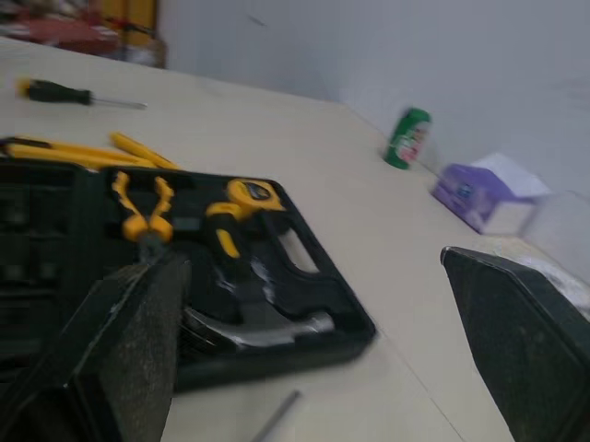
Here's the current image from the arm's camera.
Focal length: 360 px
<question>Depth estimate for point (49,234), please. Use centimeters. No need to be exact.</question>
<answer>26 centimeters from the camera.</answer>
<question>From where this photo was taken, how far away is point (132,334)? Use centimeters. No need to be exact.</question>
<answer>Roughly 6 centimeters from the viewpoint.</answer>
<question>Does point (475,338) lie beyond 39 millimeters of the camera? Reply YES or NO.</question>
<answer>YES</answer>
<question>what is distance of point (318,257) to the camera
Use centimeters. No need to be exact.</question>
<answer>That's 31 centimeters.</answer>
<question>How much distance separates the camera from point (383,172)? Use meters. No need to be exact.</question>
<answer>0.62 meters.</answer>
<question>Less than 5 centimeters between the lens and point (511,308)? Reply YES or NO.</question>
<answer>NO</answer>
